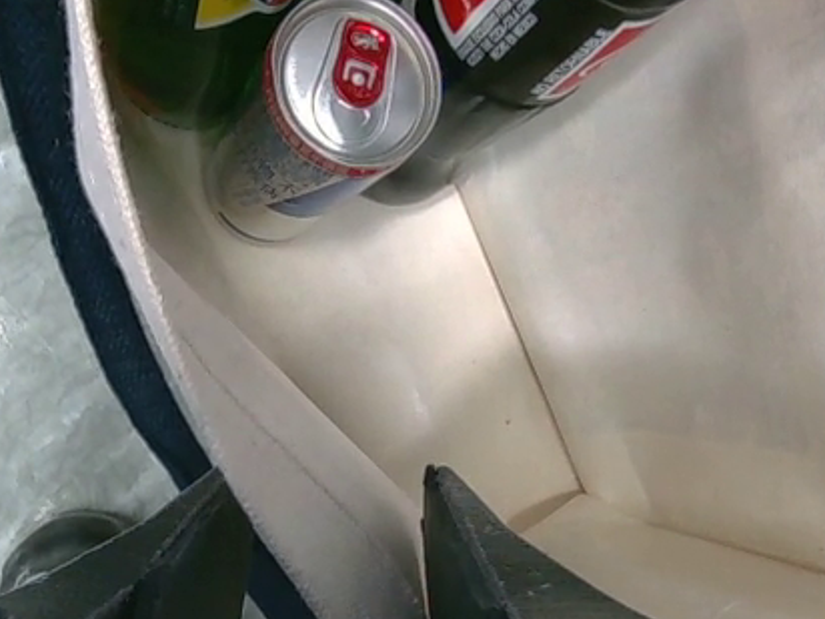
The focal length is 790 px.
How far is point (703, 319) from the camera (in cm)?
28.4
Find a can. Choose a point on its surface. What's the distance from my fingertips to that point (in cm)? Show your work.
Where the fingertips would meet: pixel (336, 481), depth ≈ 14.9 cm
Can: pixel (345, 101), depth ≈ 22.3 cm
Forward = object depth - fingertip depth = 22.3 - 14.9 = 7.4 cm
Right of the fingertips ≈ 0.0 cm
Down from the fingertips ≈ -9.9 cm
Straight-line distance = √(forward² + right² + down²) = √(7.4² + 0.0² + (-9.9)²) = 12.4 cm
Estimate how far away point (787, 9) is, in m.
0.222
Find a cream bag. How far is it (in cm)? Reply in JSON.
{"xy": [697, 327], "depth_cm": 28.9}
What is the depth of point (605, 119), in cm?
29.8
